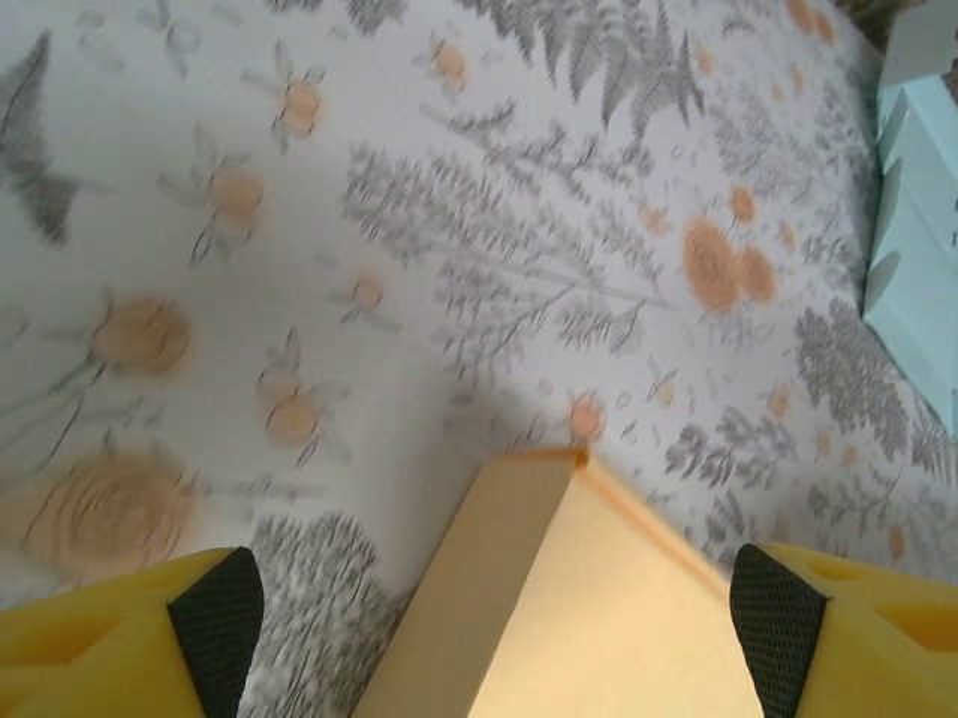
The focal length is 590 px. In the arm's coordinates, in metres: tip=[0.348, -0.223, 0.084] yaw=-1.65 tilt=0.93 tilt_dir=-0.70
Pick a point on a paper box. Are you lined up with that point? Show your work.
Paper box: pixel (563, 605)
Going straight down, the gripper lands at: (329, 554)
Offset right in the image ≈ 0.039 m
Offset up in the image ≈ -0.011 m
Image right, in the arm's axes = (cos(yaw), sin(yaw)) = (cos(-1.65), sin(-1.65)) = (-0.079, -0.997)
Image up, in the arm's axes = (-sin(yaw), cos(yaw)) = (0.997, -0.079)
Move = offset right × image right + offset up × image up = 0.039 × (-0.079, -0.997) + (-0.011) × (0.997, -0.079) = (-0.014, -0.038) m
New position = tip + move = (0.348, -0.223) + (-0.014, -0.038) = (0.334, -0.261) m
Distance to move = √((-0.014)² + (-0.038)²) = 0.040 m
Lined up (within 0.02 m)? 0.040 ≥ 0.02, so no
